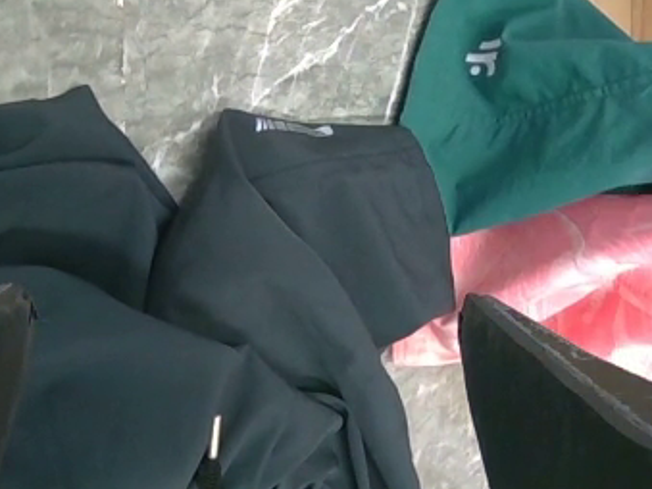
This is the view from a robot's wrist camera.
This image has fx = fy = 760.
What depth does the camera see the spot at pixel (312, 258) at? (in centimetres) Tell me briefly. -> 34.0 centimeters.
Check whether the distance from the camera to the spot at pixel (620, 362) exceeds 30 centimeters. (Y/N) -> Y
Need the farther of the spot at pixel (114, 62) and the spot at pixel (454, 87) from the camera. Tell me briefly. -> Looks like the spot at pixel (454, 87).
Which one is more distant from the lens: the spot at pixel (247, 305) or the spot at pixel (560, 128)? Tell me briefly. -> The spot at pixel (560, 128), by depth.
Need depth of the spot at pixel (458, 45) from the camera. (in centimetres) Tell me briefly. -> 46.7 centimeters.
